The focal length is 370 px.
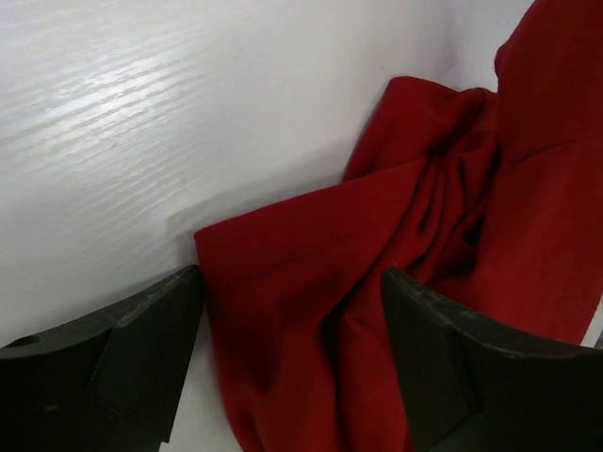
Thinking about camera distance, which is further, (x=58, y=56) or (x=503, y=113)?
(x=503, y=113)

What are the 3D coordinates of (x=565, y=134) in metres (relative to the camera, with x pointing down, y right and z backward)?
(-0.042, 0.113, -0.158)

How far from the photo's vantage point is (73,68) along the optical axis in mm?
118

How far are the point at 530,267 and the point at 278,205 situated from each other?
11.6 cm

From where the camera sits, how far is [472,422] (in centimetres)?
7.0

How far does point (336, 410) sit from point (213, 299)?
0.080 metres

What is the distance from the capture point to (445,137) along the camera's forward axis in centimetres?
20.4

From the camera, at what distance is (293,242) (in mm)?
155

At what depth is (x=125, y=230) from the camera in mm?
132

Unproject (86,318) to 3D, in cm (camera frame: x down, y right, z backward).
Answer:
(2.2, -5.4, -9.1)

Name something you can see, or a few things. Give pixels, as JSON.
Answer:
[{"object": "dark red cloth", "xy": [376, 282]}]

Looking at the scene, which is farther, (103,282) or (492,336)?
(103,282)

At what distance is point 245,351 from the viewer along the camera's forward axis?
15.1 centimetres

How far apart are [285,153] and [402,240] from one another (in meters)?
0.070

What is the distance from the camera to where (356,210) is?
6.51 inches

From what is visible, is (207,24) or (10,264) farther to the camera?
(207,24)

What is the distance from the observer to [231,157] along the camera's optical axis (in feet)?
0.517

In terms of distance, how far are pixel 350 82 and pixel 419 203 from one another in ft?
0.254
